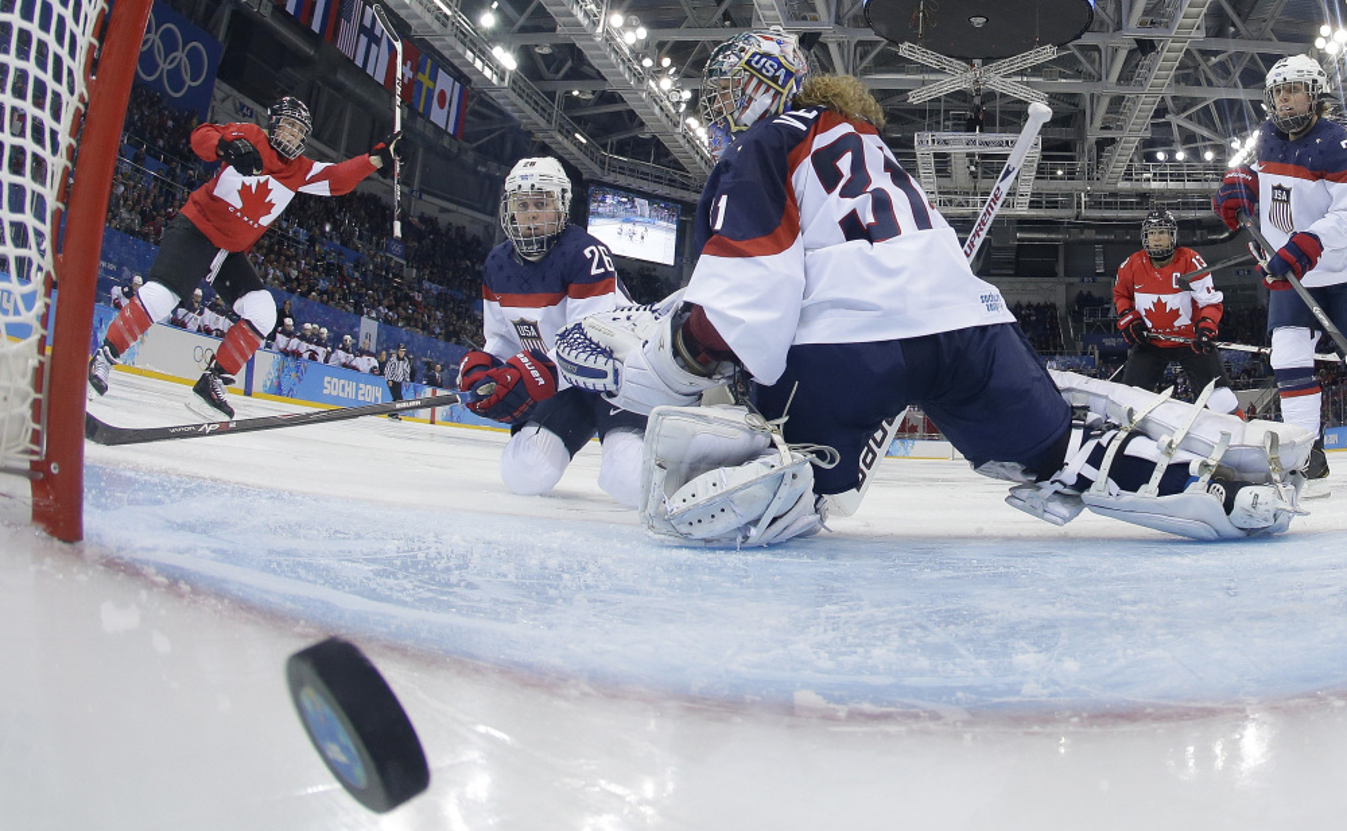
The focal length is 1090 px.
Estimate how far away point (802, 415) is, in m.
2.14
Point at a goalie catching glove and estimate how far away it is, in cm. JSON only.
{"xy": [637, 357], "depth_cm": 218.8}
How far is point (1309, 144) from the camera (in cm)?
364.8
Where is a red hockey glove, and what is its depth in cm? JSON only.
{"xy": [513, 387], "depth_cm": 319.5}
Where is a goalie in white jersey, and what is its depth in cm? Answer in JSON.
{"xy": [874, 348], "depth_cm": 201.1}
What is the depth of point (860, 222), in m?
2.07
